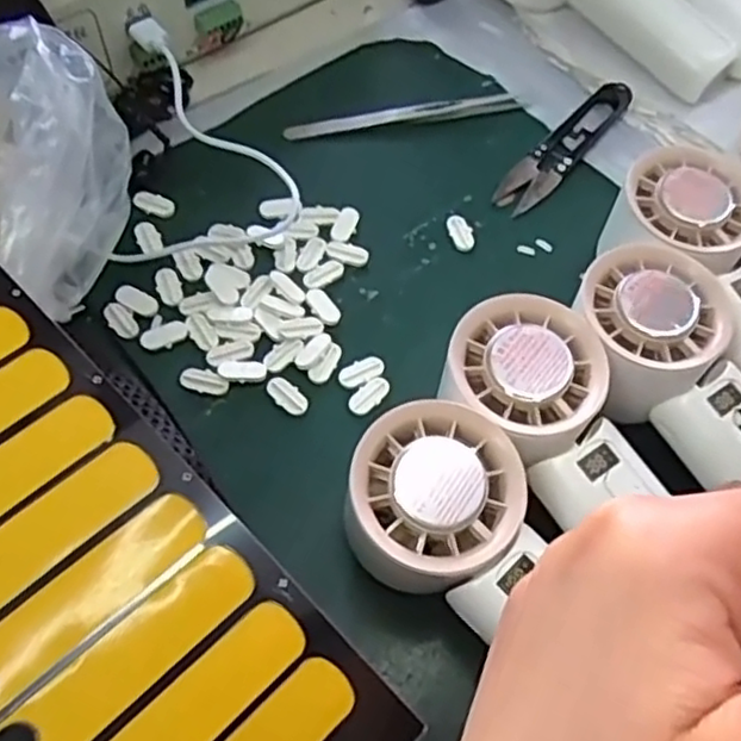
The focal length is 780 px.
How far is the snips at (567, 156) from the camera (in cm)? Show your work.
Opposite edges: (500, 207), (624, 84)
Actual span parallel to the image plane ~ 9.0 cm
Span in the image = sqrt((624 - 500)**2 + (207 - 84)**2) = 175 px
Depth = focal length * actual span / span in the image = 780 * 9.0 / 175 = 40.1 cm
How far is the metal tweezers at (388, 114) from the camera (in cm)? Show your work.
Opposite edges: (283, 133), (518, 101)
Actual span parallel to the image plane ~ 12.5 cm
Span in the image = sqrt((518 - 283)**2 + (133 - 101)**2) = 237 px
Depth = focal length * actual span / span in the image = 780 * 12.5 / 237 = 41.1 cm
